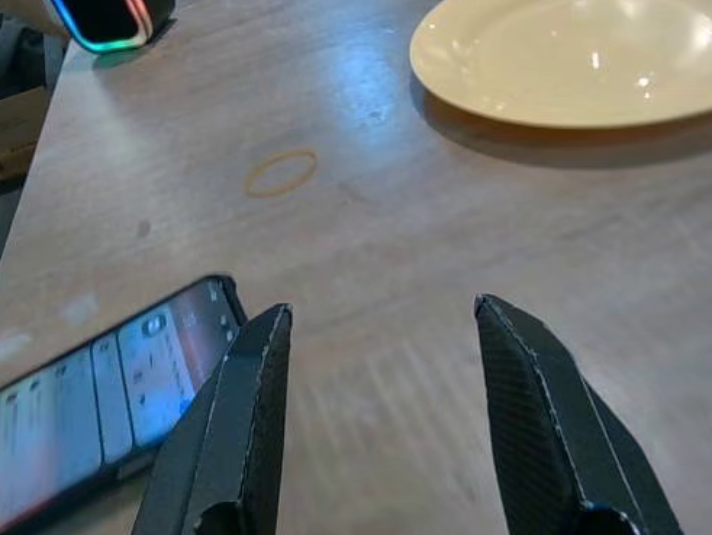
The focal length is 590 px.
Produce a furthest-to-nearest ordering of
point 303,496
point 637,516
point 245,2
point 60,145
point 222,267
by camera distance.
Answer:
point 245,2, point 60,145, point 222,267, point 303,496, point 637,516

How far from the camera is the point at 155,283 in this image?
28.5cm

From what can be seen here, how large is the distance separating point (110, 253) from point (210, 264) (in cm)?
6.8

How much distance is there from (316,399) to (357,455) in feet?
0.089

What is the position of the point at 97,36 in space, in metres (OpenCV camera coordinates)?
(-0.238, -0.213, 0.531)

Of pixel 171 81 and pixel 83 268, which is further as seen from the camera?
pixel 171 81

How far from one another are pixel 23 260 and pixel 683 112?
34.7 cm

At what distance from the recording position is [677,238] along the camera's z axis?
22.7 centimetres

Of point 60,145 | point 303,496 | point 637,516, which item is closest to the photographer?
point 637,516

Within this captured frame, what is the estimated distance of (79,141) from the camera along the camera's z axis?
0.425 meters

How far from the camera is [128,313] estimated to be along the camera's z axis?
27.4 centimetres

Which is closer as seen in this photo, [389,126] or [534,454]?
[534,454]

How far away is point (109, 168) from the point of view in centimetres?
38.2

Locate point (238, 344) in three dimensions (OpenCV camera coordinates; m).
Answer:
(-0.017, 0.011, 0.087)

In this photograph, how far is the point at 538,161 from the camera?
0.279 m

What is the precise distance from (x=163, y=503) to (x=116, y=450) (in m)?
0.156

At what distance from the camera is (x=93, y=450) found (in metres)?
0.209

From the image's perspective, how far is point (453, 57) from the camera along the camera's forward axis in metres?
0.355

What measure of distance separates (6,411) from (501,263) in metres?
0.205

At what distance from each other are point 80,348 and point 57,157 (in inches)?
9.03

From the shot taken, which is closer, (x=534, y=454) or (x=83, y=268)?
(x=534, y=454)

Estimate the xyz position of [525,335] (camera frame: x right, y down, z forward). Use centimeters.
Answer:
(2.5, 1.0, 8.8)

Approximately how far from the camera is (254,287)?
0.263m
